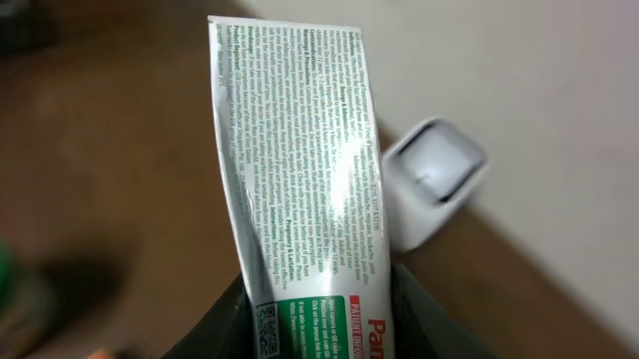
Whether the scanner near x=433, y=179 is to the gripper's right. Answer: Yes
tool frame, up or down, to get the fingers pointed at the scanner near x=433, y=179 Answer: down
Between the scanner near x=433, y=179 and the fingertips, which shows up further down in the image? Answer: The fingertips
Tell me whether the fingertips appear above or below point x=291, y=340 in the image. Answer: Above
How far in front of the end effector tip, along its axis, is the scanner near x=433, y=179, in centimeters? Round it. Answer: 21
